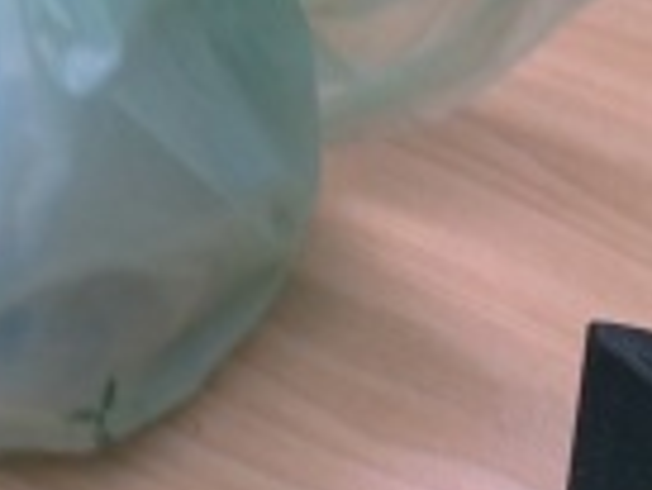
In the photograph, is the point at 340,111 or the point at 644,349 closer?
the point at 644,349

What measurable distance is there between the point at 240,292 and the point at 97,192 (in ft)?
0.19

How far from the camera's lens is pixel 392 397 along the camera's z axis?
24.7cm

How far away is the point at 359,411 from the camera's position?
24.3cm

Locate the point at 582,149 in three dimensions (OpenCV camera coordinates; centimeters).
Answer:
(7.1, -2.6, 31.2)

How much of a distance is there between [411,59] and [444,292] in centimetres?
6.3

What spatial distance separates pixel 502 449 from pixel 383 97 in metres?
0.09

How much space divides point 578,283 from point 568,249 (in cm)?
1.1

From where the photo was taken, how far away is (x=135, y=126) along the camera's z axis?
165mm

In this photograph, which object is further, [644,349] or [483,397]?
[483,397]

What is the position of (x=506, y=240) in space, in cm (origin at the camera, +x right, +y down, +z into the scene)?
(4.7, -0.1, 28.5)

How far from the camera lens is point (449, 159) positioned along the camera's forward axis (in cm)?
30.4

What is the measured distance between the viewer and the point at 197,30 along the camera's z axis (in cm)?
17.2

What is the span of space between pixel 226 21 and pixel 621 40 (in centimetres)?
20.4

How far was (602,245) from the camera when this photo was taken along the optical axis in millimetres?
287

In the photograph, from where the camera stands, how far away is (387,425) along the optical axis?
9.50 inches

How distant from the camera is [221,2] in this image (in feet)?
0.57

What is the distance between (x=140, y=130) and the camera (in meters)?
0.17

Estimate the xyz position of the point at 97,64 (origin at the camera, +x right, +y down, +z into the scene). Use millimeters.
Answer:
(-35, -28, 157)

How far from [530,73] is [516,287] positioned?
3.45 inches
